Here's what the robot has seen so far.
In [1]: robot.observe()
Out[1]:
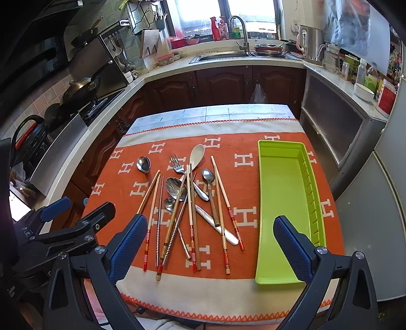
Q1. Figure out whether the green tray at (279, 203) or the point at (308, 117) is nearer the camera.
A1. The green tray at (279, 203).

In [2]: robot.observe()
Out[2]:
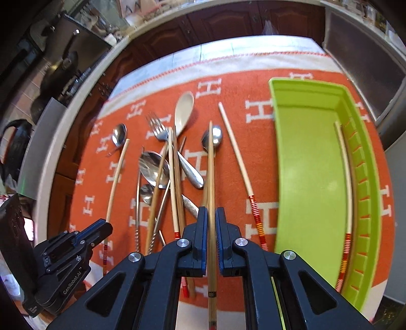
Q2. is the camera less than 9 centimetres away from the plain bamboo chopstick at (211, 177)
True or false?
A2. False.

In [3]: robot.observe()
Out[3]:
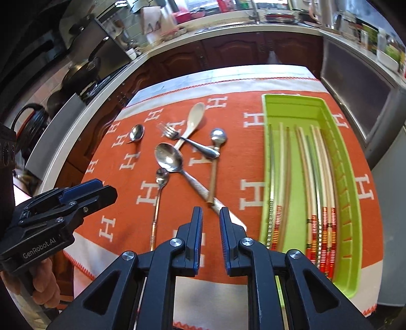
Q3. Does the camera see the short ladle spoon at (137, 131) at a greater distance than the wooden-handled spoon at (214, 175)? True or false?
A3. True.

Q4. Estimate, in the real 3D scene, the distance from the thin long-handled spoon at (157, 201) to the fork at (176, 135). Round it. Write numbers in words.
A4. Fourteen centimetres.

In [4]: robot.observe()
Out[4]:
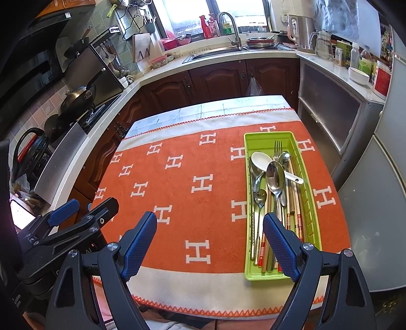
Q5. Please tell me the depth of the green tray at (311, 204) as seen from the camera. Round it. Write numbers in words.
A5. Twenty-two centimetres.

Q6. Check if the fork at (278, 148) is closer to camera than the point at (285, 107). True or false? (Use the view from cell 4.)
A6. True.

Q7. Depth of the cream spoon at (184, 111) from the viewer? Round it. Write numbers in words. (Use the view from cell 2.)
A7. Twenty-three centimetres.

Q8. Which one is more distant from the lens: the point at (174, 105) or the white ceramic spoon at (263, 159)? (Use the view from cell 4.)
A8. The point at (174, 105).

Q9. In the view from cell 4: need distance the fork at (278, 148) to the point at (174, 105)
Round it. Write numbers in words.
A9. Ninety-two centimetres.

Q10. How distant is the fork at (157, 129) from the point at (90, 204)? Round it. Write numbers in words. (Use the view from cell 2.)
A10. Twenty-two centimetres.

